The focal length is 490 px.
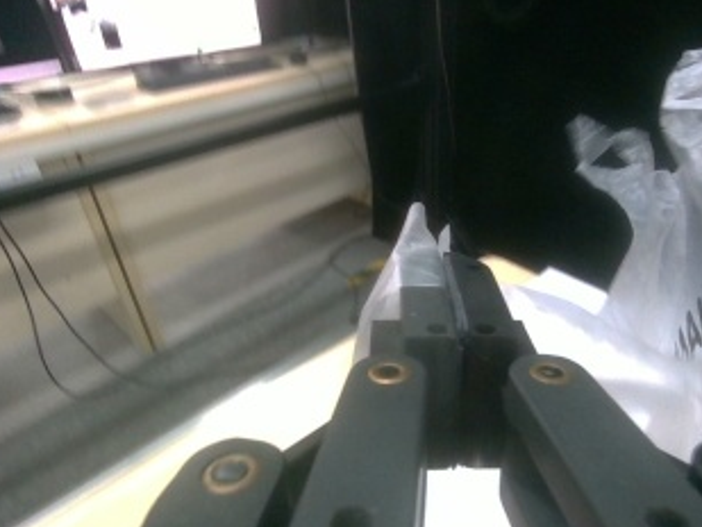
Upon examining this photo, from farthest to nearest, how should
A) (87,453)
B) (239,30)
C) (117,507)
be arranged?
(239,30)
(87,453)
(117,507)

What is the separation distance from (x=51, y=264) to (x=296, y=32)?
1264 millimetres

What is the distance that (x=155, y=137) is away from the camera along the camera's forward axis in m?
1.367

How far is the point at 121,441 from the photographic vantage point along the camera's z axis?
135.7 centimetres

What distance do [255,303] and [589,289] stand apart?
1.352m

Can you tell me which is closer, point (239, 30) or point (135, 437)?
point (135, 437)

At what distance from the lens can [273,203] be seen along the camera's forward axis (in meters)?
1.745

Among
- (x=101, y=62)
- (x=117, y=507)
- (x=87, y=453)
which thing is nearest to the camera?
(x=117, y=507)

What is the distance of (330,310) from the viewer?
1.749 meters

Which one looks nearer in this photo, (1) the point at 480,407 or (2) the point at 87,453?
(1) the point at 480,407

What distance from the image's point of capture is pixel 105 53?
1.522 meters

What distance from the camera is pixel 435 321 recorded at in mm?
87

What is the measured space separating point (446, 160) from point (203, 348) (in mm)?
984

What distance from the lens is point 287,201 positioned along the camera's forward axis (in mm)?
1783

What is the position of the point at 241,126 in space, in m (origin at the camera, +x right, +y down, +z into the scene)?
(-0.239, -0.306, 1.121)

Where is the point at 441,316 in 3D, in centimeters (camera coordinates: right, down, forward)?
(1.7, 1.0, 8.9)

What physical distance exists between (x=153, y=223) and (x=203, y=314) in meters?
0.410

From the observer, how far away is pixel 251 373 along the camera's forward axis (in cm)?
152.4

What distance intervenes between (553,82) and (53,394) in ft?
5.503

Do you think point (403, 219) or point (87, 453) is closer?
point (87, 453)

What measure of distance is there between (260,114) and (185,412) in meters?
0.903

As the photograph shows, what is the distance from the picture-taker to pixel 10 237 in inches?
48.16

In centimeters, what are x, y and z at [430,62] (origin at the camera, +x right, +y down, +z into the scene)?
(23.3, -58.5, 141.8)
